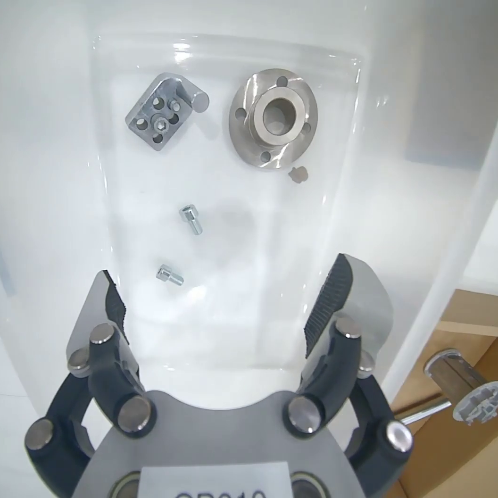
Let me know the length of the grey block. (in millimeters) 46 millimeters
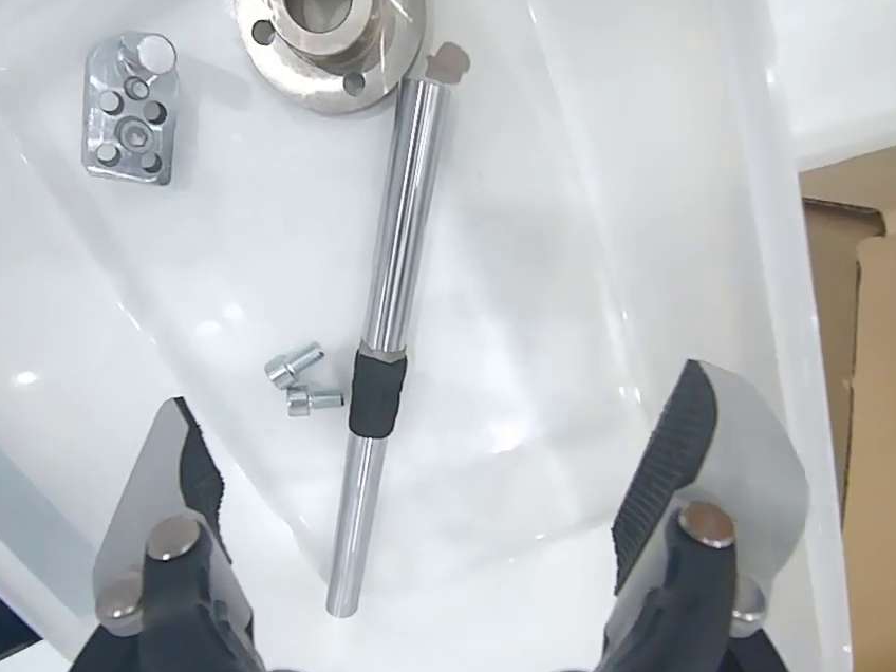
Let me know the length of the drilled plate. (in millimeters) 46 millimeters
